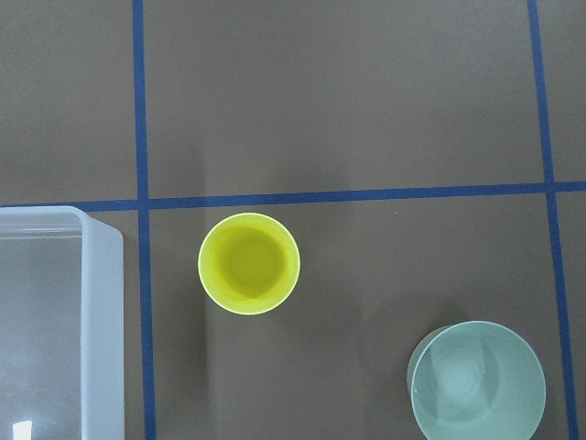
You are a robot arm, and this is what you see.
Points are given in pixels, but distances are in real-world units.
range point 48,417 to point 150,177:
23.6 cm
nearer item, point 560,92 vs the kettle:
not in view
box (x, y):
105,331
